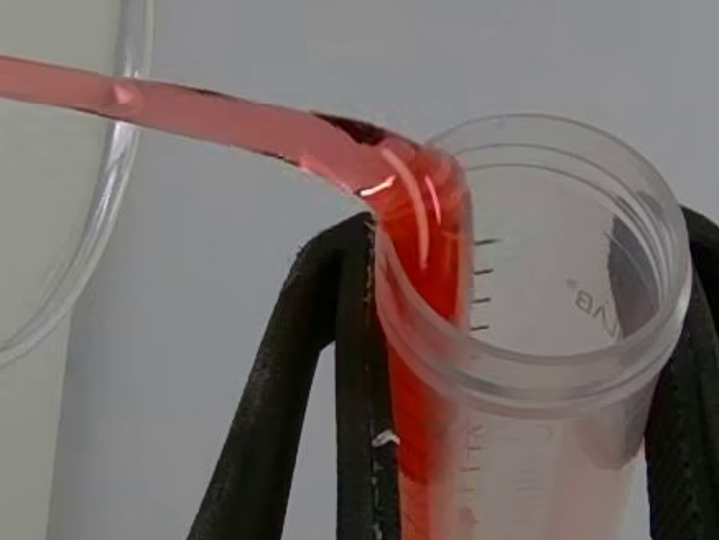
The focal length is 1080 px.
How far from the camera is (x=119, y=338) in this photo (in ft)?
1.31

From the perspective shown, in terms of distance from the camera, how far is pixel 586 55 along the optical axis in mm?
377

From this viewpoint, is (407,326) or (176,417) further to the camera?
(176,417)

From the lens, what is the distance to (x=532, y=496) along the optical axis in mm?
150

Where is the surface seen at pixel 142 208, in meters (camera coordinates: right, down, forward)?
(-0.079, -0.022, 0.401)

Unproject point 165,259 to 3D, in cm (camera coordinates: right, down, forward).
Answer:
(-7.0, -0.4, 39.8)

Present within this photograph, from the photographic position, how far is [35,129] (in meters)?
0.35

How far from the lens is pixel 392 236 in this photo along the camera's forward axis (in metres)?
0.16

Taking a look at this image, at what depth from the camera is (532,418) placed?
0.450 ft

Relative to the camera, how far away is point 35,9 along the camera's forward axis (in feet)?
1.11

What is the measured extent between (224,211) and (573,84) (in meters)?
0.13

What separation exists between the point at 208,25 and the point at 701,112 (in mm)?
181

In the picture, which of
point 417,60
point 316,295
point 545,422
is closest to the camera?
point 545,422

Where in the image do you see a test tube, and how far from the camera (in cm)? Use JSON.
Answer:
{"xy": [515, 474], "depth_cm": 14.7}

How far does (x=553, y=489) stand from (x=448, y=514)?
0.02 metres

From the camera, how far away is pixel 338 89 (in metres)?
0.39

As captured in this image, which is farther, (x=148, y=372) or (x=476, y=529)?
(x=148, y=372)

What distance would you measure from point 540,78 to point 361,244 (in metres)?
0.23
